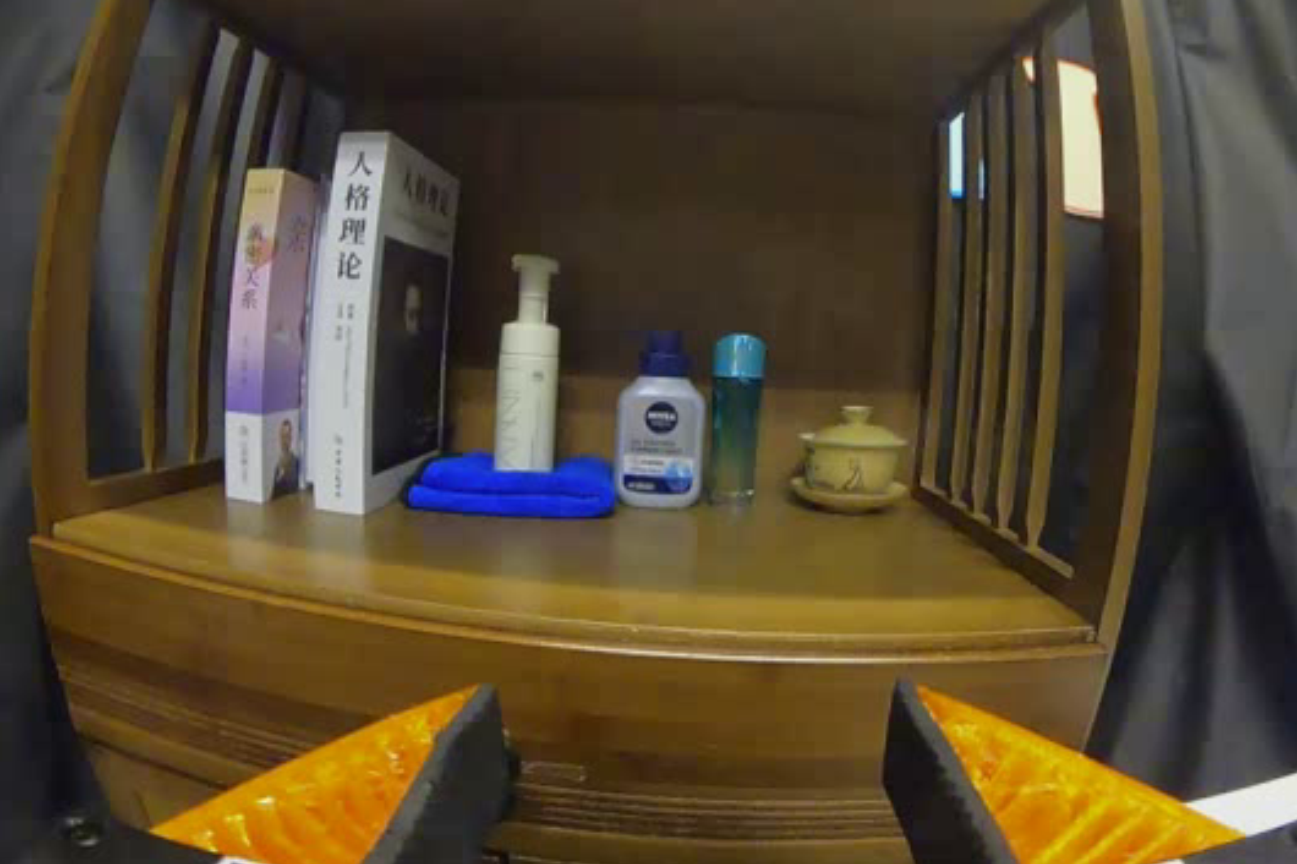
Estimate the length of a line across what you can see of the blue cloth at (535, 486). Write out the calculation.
Real size: about 13.3 cm
Edge pixels: (417, 483), (613, 488)
Size in the image = sqrt((613 - 417)^2 + (488 - 483)^2) = 196 px
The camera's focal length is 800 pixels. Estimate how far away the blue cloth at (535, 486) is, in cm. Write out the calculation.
Depth = focal length * real size / size in the image = 800 * 13.3 / 196 = 54.3 cm
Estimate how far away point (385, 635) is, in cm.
31.0
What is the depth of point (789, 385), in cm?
68.0
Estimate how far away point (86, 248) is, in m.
0.342
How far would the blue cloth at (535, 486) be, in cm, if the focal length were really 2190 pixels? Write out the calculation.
Depth = focal length * real size / size in the image = 2190 * 13.3 / 196 = 148.6 cm
